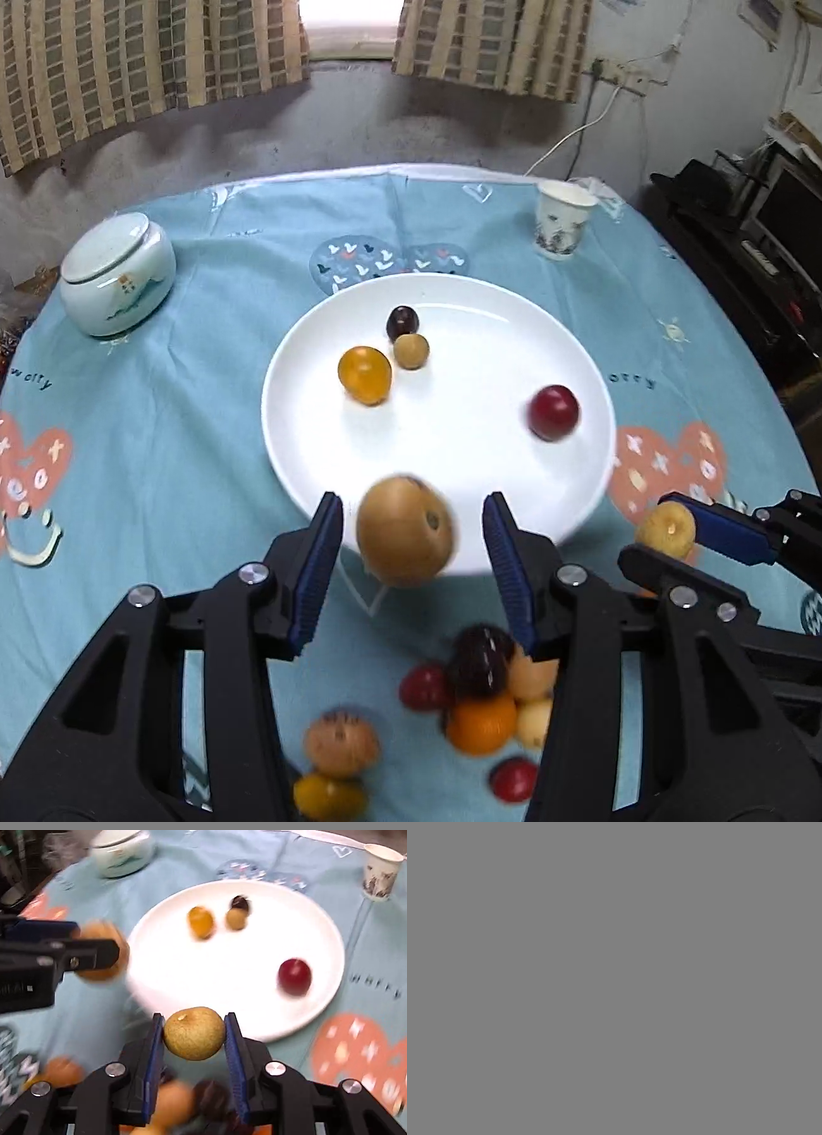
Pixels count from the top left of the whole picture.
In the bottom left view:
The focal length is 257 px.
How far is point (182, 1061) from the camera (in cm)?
23.4
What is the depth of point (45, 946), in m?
0.100
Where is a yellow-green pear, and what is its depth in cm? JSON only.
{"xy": [194, 1033], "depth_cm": 10.4}
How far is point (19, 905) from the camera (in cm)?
169.0
